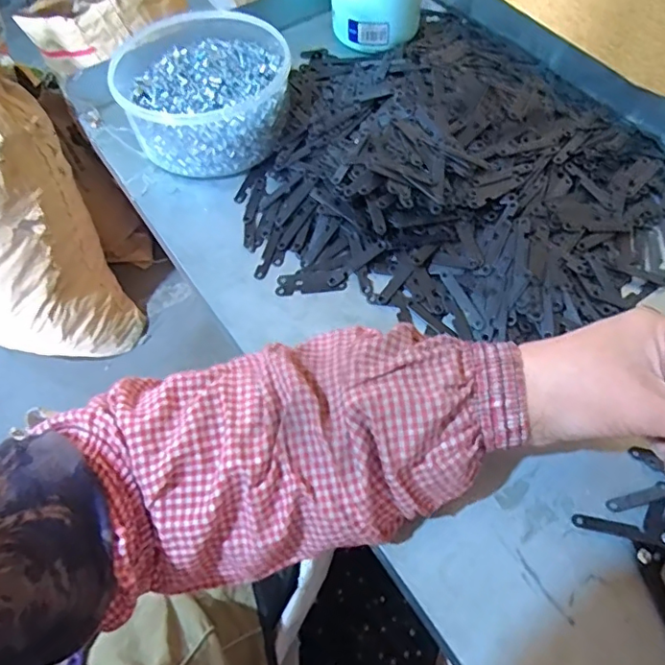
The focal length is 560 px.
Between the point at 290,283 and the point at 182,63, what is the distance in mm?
246

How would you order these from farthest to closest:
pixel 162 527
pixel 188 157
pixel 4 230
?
1. pixel 4 230
2. pixel 188 157
3. pixel 162 527

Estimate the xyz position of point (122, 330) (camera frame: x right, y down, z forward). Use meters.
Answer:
(-0.512, -0.005, 1.360)

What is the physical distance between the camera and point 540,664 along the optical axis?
0.29 metres

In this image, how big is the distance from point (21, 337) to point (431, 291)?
3.760 feet

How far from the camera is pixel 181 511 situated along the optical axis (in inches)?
10.98

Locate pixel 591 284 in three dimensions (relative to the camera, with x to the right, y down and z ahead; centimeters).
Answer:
(18.4, -3.4, 39.6)

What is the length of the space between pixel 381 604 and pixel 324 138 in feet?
1.96

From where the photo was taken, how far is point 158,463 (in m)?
0.28

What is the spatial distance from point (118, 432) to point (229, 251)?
0.20 meters

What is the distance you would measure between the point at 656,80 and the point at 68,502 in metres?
1.40

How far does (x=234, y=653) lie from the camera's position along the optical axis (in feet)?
1.72

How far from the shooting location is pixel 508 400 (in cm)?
27.7

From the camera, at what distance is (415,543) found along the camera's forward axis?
0.32 meters

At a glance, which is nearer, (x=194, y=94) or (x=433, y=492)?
(x=433, y=492)

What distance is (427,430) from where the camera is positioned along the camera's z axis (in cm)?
26.6

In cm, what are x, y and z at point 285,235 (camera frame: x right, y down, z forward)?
(-3.7, -7.7, 44.3)

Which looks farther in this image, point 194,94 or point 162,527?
point 194,94

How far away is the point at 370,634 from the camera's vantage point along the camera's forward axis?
72.0 centimetres

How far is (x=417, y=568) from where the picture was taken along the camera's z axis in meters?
0.31

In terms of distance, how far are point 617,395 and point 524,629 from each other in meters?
0.13

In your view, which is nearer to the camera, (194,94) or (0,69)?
(194,94)

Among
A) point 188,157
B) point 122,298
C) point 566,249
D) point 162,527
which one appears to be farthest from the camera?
point 122,298
